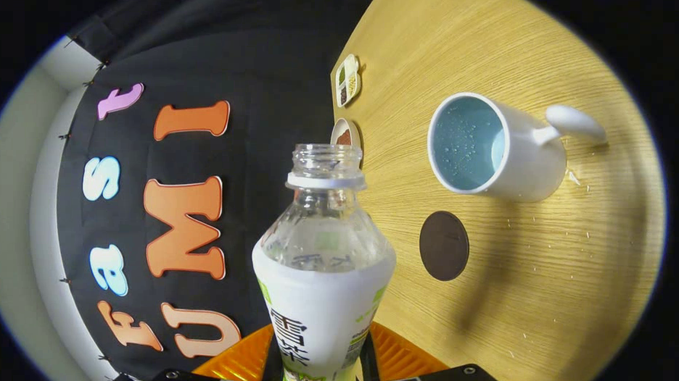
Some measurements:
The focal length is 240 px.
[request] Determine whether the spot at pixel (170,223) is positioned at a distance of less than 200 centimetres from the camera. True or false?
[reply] true
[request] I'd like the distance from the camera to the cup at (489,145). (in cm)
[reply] 22.3 centimetres
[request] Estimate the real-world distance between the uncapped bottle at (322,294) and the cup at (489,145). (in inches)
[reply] 9.9 inches
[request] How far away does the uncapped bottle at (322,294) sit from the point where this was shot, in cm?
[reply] 7.1 centimetres
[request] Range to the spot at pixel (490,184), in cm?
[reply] 15.3 centimetres
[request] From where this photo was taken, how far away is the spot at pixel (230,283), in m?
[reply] 0.640 metres
